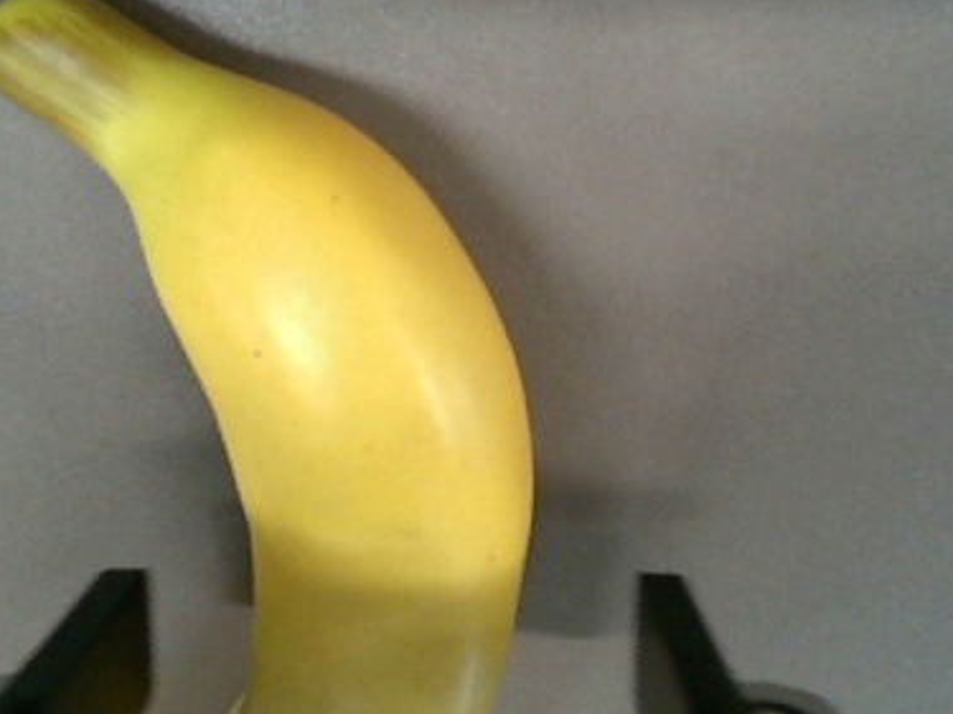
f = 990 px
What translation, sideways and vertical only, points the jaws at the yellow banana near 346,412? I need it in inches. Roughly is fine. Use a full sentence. In the wrist camera view, aligning the jaws with the yellow banana near 346,412 takes a move of 0 in left and 2 in up.
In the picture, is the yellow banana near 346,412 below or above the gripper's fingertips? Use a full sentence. The yellow banana near 346,412 appears above the gripper's fingertips in the picture.
